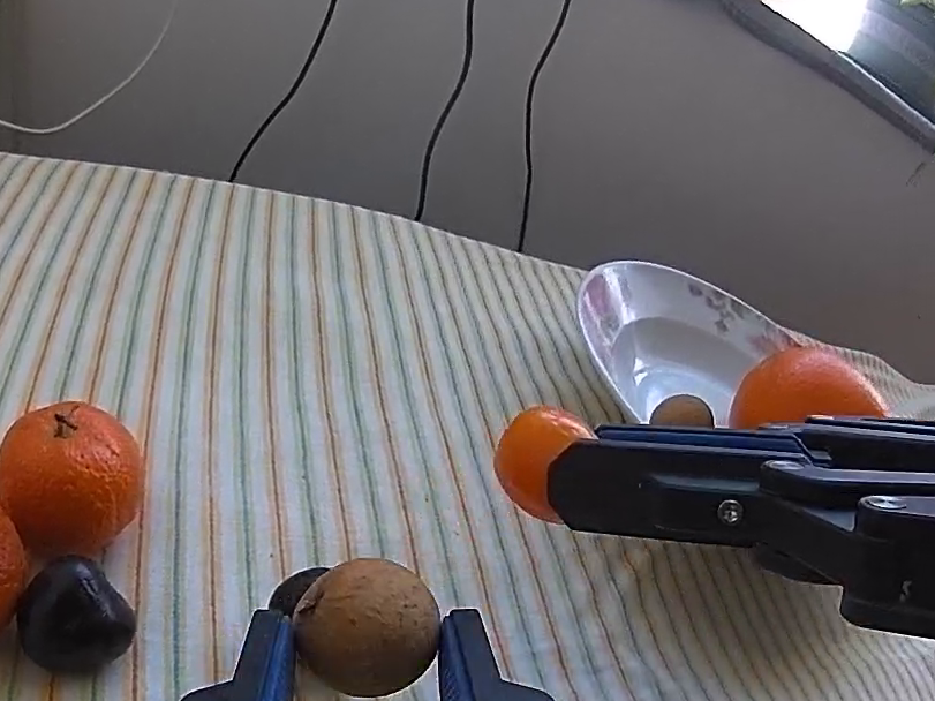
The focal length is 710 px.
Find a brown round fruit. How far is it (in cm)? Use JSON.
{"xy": [684, 407], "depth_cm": 23.6}
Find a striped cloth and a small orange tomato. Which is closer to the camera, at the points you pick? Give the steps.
Striped cloth: at (319, 371), depth ≈ 23.6 cm
Small orange tomato: at (537, 434), depth ≈ 14.4 cm
Depths: 14.4 < 23.6
Answer: small orange tomato
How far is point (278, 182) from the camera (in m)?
0.458
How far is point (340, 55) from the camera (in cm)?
39.9
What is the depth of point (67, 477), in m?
0.148
